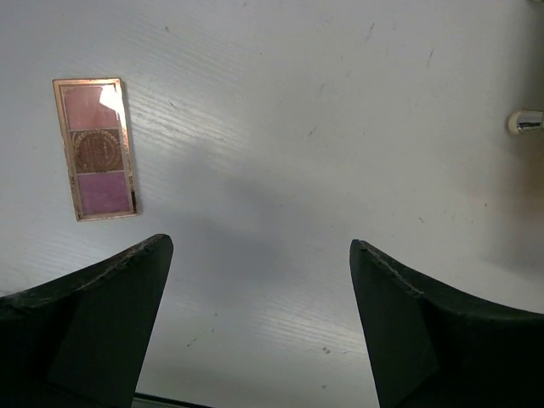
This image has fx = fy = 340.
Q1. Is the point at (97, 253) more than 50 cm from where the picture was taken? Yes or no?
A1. no

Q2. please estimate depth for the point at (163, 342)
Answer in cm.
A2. 29.3

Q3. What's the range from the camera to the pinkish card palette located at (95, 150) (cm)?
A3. 25.0

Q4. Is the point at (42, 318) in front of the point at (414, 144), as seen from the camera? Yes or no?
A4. yes

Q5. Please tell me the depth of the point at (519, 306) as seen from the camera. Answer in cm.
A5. 37.7

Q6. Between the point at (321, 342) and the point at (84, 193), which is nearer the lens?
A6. point at (84, 193)

